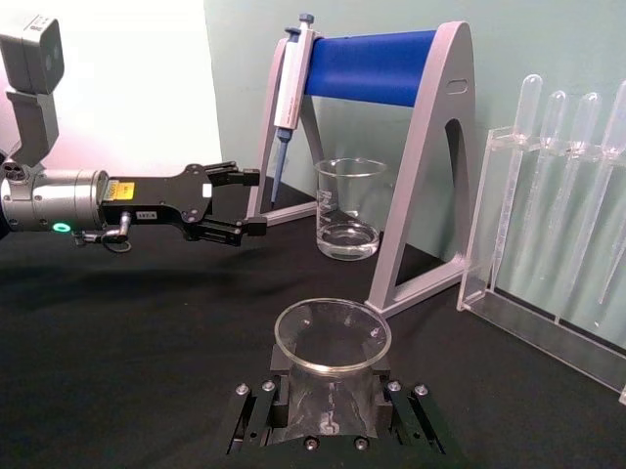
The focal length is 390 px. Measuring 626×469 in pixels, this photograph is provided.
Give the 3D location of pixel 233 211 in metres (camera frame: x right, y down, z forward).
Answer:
(-0.134, -0.041, 0.671)

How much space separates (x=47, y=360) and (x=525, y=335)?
1.446 feet

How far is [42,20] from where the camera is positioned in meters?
0.253

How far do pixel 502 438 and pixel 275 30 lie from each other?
705mm

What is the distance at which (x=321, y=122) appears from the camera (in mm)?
657

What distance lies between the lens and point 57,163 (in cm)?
88.3

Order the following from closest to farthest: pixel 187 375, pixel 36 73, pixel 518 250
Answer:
pixel 36 73, pixel 187 375, pixel 518 250

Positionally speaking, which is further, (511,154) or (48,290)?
(48,290)

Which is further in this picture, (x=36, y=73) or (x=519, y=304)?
(x=519, y=304)

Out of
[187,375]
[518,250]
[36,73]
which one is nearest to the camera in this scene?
[36,73]

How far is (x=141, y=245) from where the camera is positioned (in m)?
0.548

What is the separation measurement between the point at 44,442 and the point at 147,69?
849 millimetres

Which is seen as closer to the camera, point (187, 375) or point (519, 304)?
point (187, 375)

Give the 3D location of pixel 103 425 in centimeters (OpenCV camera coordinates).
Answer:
(-15.3, 14.1, 28.1)

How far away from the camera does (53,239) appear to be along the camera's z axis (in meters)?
0.567

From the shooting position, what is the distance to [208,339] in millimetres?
367

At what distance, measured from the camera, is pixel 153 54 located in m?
0.892

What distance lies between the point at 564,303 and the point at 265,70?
0.650 metres

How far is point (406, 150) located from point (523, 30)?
160 mm

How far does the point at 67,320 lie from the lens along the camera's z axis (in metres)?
0.394

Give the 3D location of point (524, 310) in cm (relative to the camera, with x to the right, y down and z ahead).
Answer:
(21.8, 7.7, 38.8)

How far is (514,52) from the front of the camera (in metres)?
0.370

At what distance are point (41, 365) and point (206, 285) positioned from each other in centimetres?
17.2
